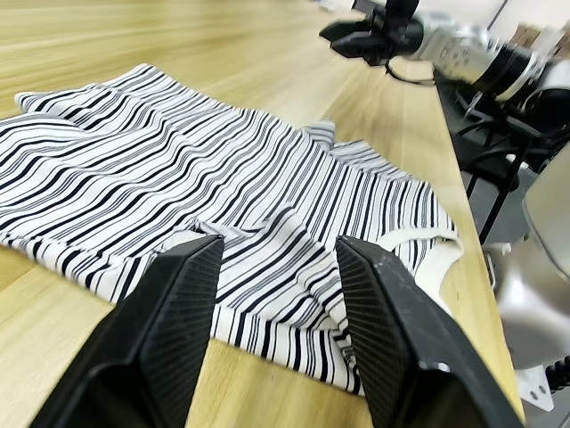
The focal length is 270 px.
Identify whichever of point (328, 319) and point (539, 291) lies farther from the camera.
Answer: Point (539, 291).
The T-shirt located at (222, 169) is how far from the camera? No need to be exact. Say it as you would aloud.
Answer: Twenty-six centimetres.
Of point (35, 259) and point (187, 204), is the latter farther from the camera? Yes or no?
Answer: Yes.
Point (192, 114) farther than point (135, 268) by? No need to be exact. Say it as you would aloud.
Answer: Fifteen centimetres.
